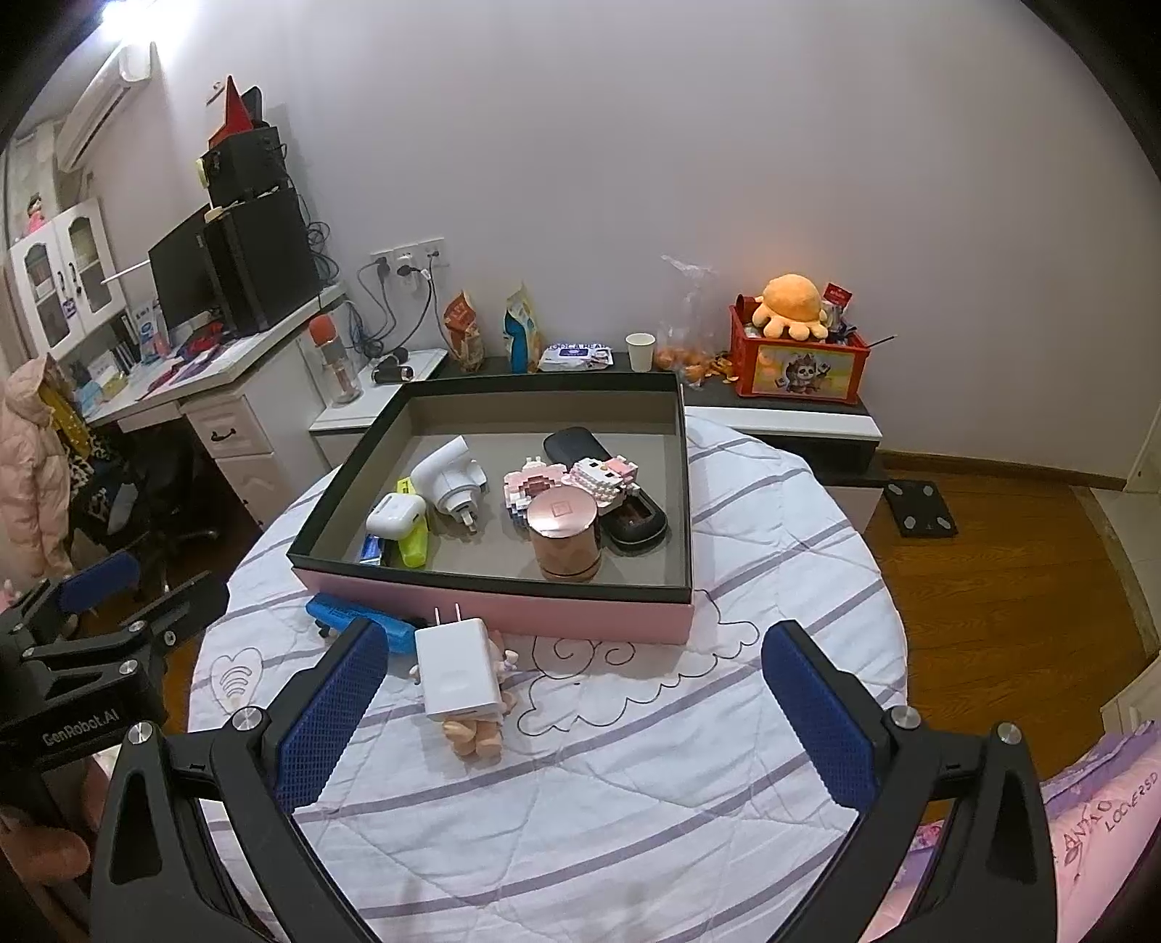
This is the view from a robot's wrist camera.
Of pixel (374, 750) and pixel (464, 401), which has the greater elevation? pixel (464, 401)
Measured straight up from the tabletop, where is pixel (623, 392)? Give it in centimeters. 3.7 cm
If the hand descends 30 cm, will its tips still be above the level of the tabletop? no
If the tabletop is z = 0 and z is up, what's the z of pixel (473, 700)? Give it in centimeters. 4.8 cm
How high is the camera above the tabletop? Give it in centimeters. 25.6 cm
